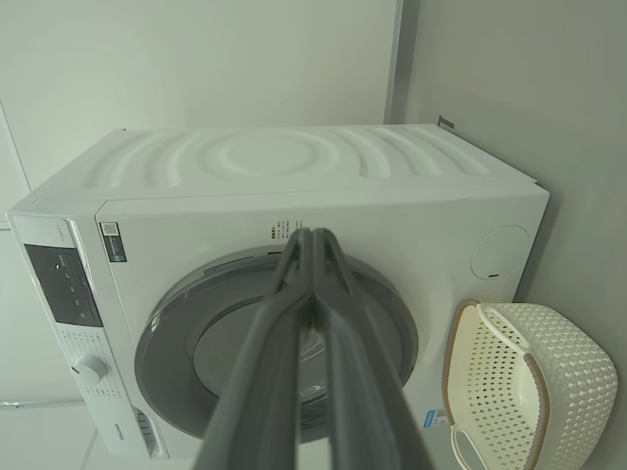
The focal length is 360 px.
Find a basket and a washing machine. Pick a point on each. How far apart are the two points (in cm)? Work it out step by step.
Basket: pixel (558, 394), depth: about 46.6 cm
Washing machine: pixel (152, 230), depth: about 50.2 cm
Gap across the image: about 60.2 cm
Depth gap = 50.2 - 46.6 = 3.6 cm
Distance = sqrt(gap across the image^2 + depth gap^2) = sqrt(60.2^2 + 3.6^2) = 60.3 cm
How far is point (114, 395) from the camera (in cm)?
64.2
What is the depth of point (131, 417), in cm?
67.0
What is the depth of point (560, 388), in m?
0.47
